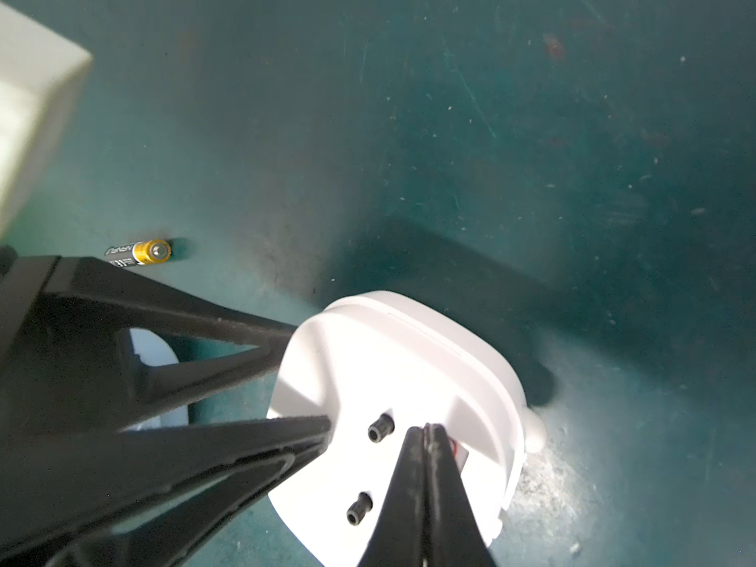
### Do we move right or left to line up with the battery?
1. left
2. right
1

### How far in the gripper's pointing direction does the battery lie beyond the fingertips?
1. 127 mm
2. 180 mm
1

